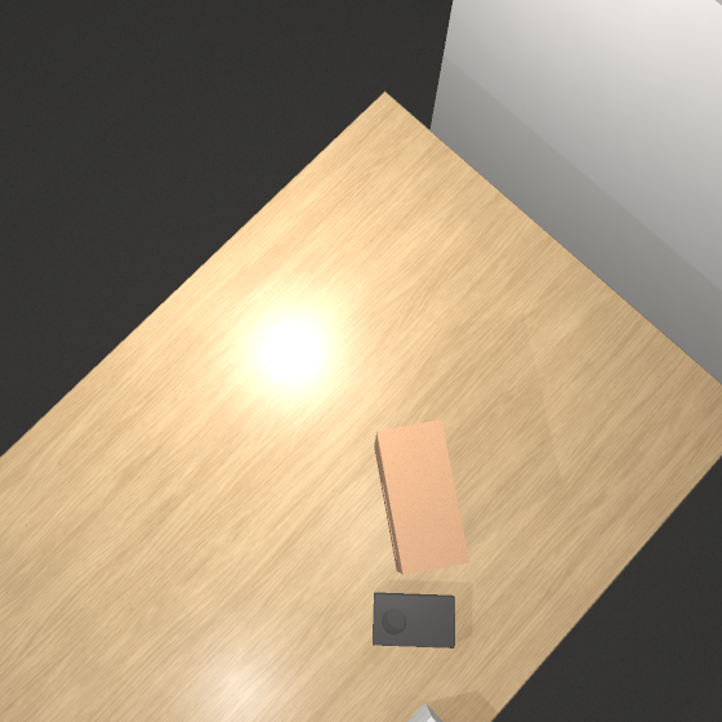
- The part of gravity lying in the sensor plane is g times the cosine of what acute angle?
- 78 degrees
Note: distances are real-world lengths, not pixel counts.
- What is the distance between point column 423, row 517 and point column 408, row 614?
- 15 centimeters
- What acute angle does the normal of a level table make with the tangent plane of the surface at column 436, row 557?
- 90 degrees
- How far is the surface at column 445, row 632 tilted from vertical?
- 90 degrees
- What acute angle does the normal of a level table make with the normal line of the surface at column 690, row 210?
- 90 degrees
